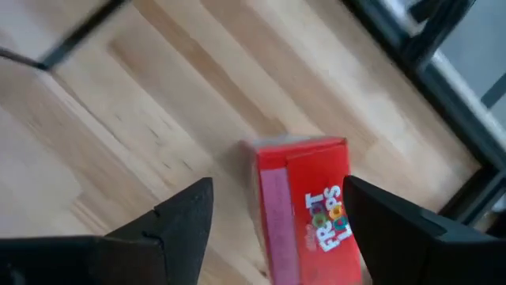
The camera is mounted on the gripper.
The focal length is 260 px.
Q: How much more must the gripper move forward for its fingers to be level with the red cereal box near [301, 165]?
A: That'd be 0.6cm.
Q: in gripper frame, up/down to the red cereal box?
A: Should be 0.7cm up.
